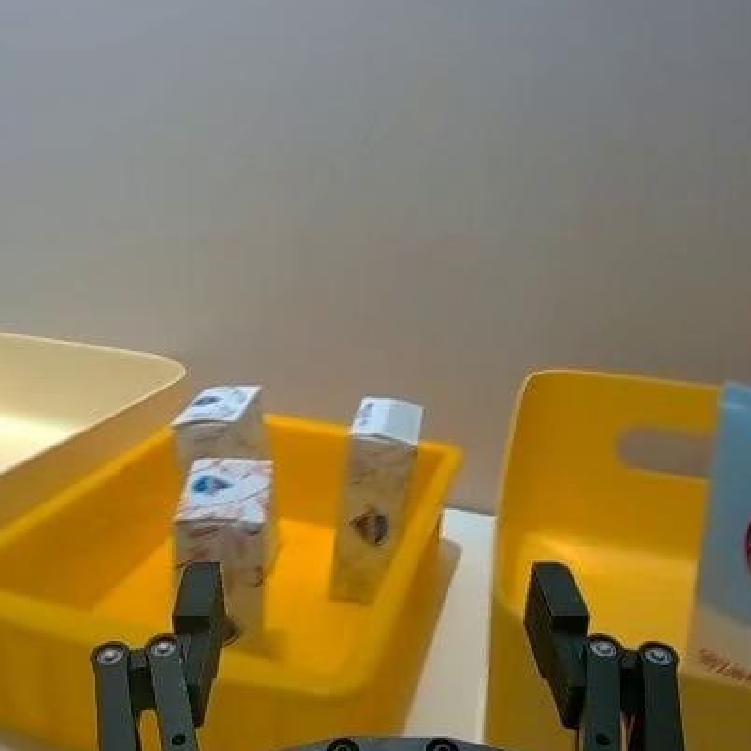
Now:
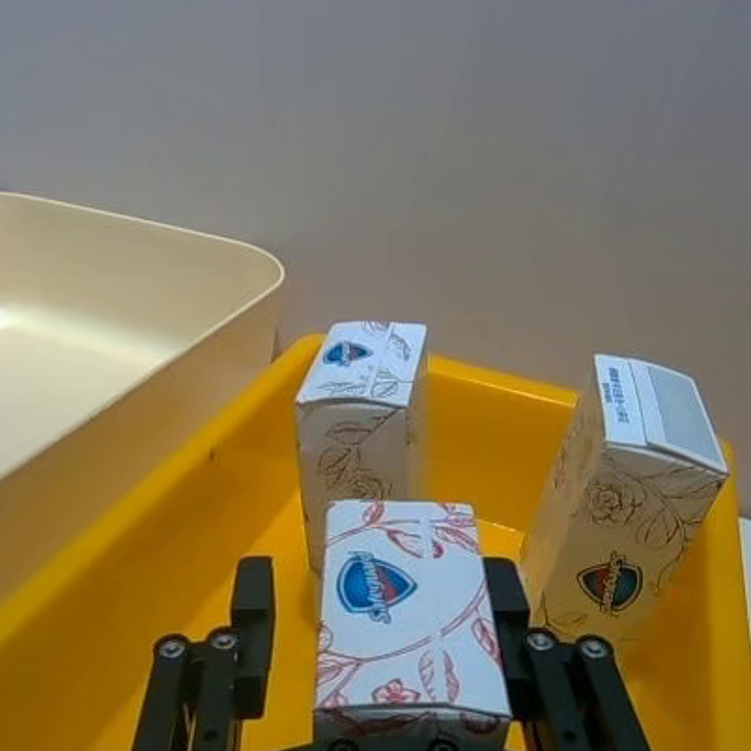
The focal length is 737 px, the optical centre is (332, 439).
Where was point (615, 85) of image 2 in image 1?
[381, 241]
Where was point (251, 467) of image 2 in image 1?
[156, 487]
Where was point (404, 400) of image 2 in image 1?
[235, 419]
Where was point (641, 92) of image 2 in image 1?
[397, 245]
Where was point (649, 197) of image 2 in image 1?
[413, 307]
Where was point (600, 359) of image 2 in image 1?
[366, 399]
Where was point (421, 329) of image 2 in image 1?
[255, 388]
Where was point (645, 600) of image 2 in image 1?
[393, 535]
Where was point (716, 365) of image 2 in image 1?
[475, 413]
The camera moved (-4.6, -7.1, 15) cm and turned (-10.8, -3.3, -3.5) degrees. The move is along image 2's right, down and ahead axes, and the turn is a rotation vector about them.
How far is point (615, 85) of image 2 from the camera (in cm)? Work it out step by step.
Same point in image 1: (381, 241)
Lens distortion: small
Corrected for the turn = (381, 241) rotated by (10.8, 3.3, 3.5) degrees = (447, 85)
Disparity in x = 447 - 615 = -168 px
Pixels from centre = 447 - 332 = 115 px
Depth = (focal length * move right - pixels from centre * move ahead) / disparity = (737 * (-4.6) - 115 * 15) / (-168) = (-3390.2 - 1725) / (-168) = -5115.2 / (-168) = 30.4 cm
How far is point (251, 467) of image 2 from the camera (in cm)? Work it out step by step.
Same point in image 1: (156, 487)
Lens distortion: small
Corrected for the turn = (156, 487) rotated by (10.8, 3.3, 3.5) degrees = (201, 338)
Disparity in y = 338 - 467 = -129 px
Pixels from centre = 338 - 439 = -101 px
Depth = (focal length * move down - pixels from centre * move ahead) / disparity = (737 * (-7.1) - (-101) * 15) / (-129) = (-5232.7 - (-1515)) / (-129) = -3717.7 / (-129) = 28.8 cm
